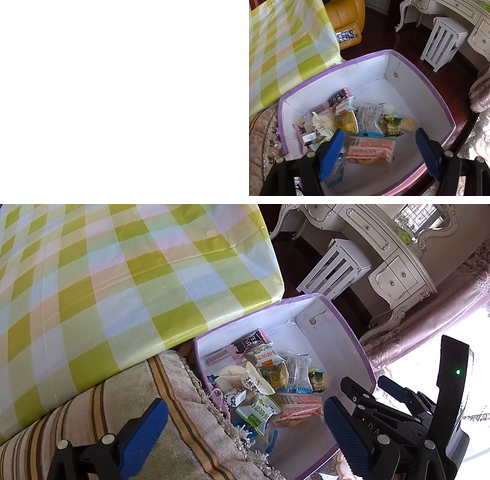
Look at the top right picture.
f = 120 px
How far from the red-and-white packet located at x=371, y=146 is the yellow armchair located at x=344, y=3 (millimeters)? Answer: 1087 millimeters
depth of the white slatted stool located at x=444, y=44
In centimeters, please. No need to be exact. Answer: 77 centimeters
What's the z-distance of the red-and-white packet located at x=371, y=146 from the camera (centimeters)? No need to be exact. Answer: 22 centimeters
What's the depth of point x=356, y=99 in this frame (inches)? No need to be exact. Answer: 13 inches
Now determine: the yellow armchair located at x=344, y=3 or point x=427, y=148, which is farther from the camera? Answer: the yellow armchair located at x=344, y=3
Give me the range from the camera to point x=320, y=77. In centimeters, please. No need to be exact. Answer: 24 centimeters
